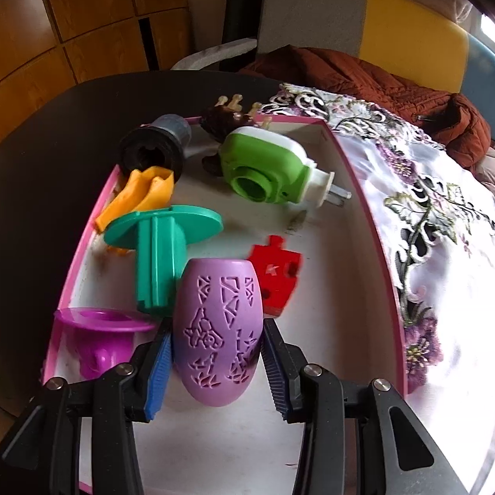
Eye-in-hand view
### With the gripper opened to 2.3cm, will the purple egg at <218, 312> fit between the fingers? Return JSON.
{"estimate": false}

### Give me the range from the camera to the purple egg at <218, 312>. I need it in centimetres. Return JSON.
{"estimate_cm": 10.0}

